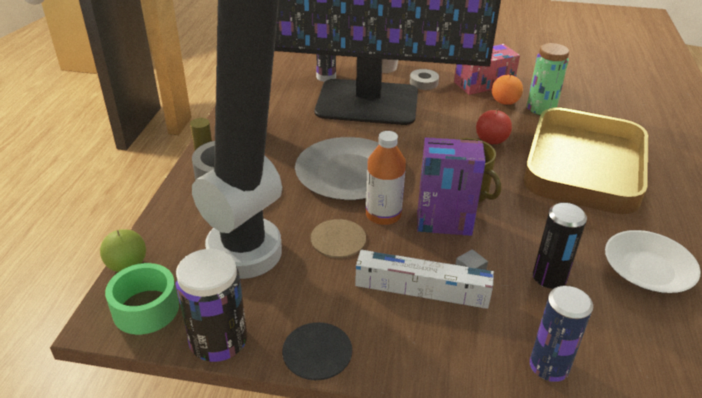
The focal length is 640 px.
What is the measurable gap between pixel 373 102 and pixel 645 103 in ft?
2.028

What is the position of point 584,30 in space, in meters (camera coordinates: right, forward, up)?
(0.646, 1.759, 0.466)

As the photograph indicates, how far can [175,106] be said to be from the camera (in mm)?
2350

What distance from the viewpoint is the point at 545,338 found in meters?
0.810

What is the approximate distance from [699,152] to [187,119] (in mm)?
1807

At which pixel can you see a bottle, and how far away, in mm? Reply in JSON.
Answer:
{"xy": [385, 181], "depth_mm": 1038}

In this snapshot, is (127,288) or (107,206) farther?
(107,206)

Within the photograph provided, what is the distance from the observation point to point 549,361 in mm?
823

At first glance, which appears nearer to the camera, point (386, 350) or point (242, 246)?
point (386, 350)

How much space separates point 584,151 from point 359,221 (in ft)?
1.659

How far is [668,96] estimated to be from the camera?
147.0 cm

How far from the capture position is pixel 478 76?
1.440m

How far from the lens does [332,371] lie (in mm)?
851

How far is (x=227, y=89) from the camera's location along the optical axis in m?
0.787

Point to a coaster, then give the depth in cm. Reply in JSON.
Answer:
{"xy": [317, 351], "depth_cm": 87.7}

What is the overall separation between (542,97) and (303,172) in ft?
1.812

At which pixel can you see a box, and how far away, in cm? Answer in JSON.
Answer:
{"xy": [486, 75], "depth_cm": 144.8}

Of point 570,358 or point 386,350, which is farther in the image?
point 386,350

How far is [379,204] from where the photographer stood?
42.14 inches

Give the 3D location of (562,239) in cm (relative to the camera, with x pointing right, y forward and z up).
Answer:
(30.4, 91.5, -5.8)
